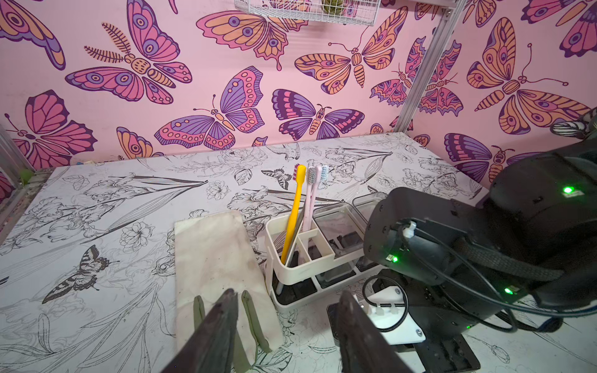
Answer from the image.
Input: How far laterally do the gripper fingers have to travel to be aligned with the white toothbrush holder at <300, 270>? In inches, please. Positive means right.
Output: 0.5
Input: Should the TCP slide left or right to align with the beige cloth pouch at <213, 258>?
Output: left
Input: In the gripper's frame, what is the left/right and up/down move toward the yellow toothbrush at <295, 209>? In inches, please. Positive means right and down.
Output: (0.4, 3.1)
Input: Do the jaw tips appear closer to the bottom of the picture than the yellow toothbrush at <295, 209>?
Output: yes
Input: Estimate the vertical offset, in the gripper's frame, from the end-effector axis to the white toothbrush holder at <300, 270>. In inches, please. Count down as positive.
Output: 4.5
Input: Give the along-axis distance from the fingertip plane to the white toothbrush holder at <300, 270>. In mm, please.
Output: 118
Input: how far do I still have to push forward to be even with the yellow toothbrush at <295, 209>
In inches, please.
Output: 7.4
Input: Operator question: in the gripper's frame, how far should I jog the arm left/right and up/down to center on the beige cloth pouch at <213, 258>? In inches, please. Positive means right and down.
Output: (-5.1, 7.2)
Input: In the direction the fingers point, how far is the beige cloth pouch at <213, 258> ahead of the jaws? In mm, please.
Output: 204
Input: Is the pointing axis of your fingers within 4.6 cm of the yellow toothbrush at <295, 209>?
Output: no
